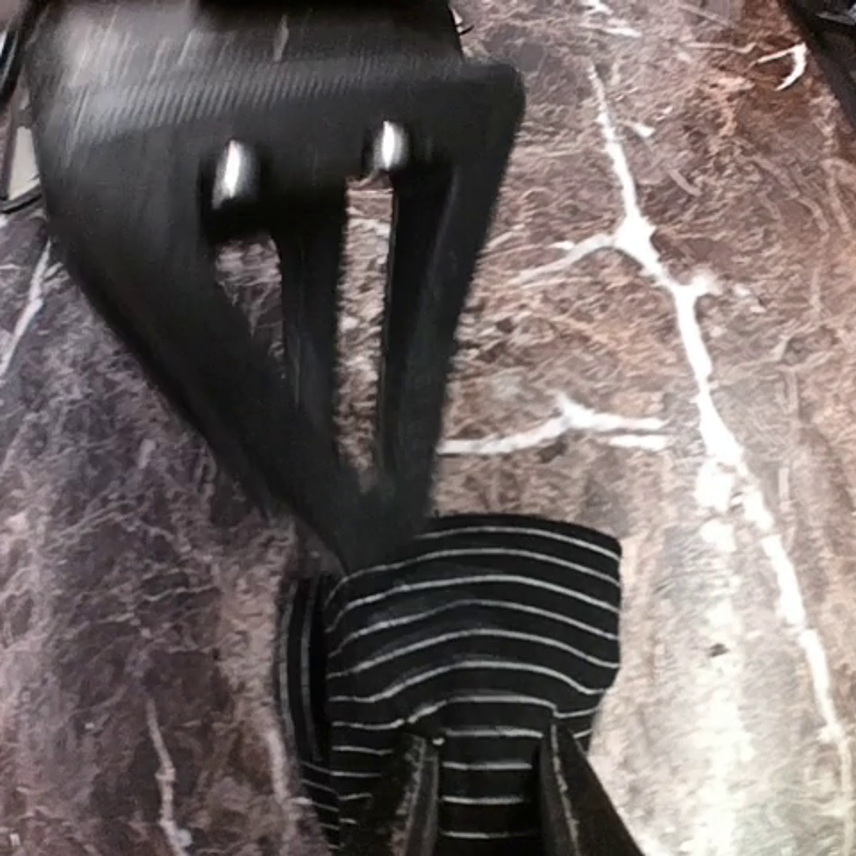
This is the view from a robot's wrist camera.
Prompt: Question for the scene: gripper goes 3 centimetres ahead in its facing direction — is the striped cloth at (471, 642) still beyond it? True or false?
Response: False

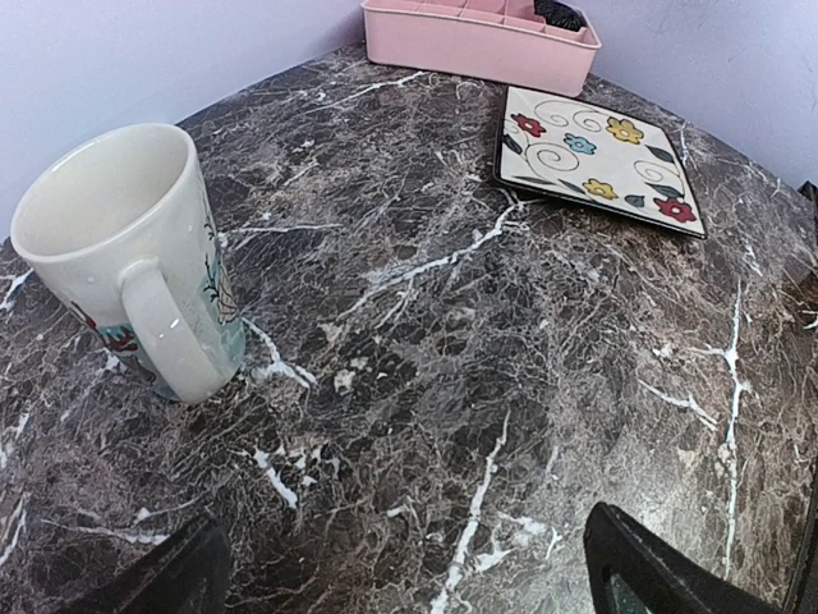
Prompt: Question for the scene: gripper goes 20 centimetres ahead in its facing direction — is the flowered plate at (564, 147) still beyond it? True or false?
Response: True

